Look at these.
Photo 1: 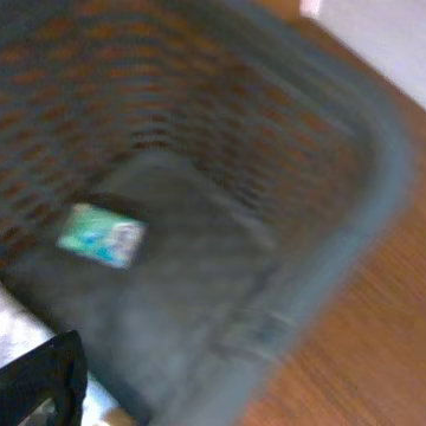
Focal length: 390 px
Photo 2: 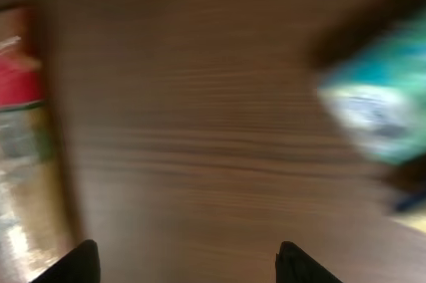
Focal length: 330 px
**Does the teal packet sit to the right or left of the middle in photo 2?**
right

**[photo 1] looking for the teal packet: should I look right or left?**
left

